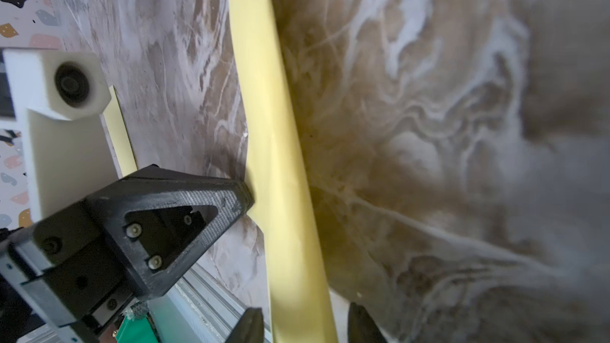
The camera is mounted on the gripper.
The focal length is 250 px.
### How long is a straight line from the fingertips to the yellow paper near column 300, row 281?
1.5 cm

